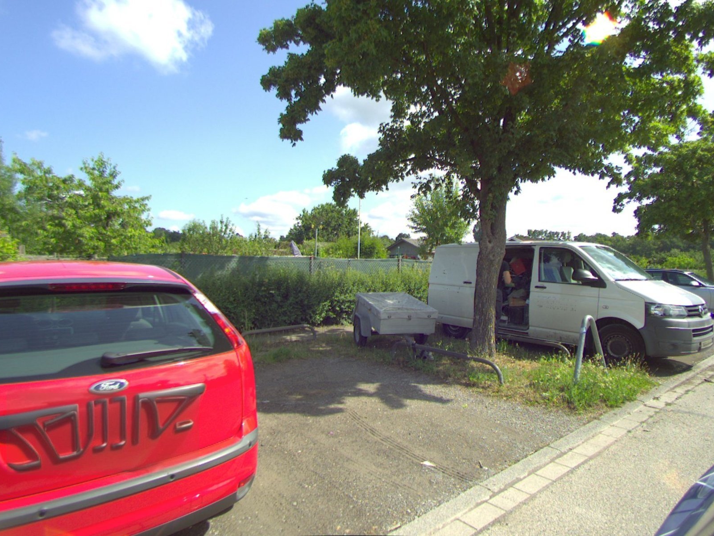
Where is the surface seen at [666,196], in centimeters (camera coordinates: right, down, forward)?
(1080, -240, 1547)

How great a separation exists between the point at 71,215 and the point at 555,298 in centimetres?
1117

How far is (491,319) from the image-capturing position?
26.2 feet

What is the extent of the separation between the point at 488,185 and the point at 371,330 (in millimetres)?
2933

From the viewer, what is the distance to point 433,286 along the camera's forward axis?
9.23 metres

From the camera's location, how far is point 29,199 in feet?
42.4

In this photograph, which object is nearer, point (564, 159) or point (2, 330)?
point (2, 330)

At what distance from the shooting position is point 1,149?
23.0 m

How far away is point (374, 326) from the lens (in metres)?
7.54

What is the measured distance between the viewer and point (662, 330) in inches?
241

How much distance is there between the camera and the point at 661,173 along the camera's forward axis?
51.1ft

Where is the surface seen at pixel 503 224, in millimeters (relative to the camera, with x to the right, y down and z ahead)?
(2189, -628, 6622)

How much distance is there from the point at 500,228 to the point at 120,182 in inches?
449

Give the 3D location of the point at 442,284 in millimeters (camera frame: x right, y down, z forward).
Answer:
(1744, 327, 9066)

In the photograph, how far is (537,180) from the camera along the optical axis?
265 inches

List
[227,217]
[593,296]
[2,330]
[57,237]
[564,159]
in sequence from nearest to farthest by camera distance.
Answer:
[2,330], [564,159], [593,296], [57,237], [227,217]

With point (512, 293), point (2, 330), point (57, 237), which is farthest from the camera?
point (57, 237)

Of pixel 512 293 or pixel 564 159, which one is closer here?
pixel 564 159

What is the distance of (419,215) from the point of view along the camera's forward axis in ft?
65.2

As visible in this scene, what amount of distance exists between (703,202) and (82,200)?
63.5ft

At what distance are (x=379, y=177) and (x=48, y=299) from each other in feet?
21.2

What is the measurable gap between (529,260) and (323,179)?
436 centimetres

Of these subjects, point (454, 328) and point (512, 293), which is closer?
point (512, 293)
